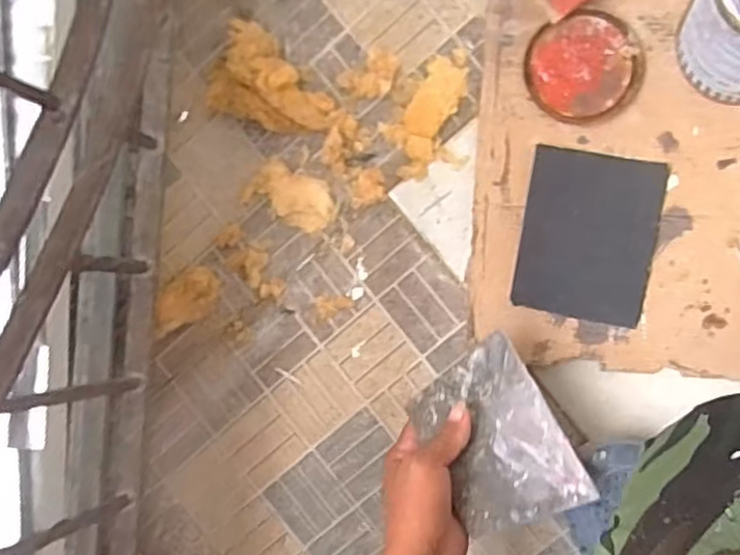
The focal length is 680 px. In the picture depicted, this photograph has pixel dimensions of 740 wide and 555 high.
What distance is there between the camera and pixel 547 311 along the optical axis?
1.874ft

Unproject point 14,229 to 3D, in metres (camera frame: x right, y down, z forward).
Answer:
(-0.218, -0.027, 0.474)

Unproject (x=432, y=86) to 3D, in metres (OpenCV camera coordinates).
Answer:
(0.058, -0.164, 0.611)

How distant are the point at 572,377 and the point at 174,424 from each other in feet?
1.231

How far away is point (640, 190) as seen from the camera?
1.817ft

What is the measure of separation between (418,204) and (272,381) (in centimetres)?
21.1

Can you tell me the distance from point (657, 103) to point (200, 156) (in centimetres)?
41.5

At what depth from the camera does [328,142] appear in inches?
24.65

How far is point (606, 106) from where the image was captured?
0.566 meters

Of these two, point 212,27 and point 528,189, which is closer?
point 528,189

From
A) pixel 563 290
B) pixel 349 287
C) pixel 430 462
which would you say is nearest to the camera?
pixel 430 462

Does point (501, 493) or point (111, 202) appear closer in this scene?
point (501, 493)

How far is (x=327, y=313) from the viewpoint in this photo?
0.633 metres

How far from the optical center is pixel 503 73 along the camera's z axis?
59.7cm

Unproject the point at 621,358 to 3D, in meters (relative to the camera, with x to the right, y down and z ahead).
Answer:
(0.215, 0.069, 0.553)

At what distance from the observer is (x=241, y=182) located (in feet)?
2.205

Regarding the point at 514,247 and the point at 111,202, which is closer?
the point at 514,247

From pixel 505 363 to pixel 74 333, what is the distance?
40.9 cm

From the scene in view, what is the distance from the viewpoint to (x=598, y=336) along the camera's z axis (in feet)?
1.845

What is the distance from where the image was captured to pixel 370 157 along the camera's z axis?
63.1 centimetres

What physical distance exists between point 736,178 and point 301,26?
0.408 m

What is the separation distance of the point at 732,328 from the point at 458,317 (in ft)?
0.763

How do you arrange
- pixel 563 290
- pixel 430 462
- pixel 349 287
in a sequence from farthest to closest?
pixel 349 287, pixel 563 290, pixel 430 462
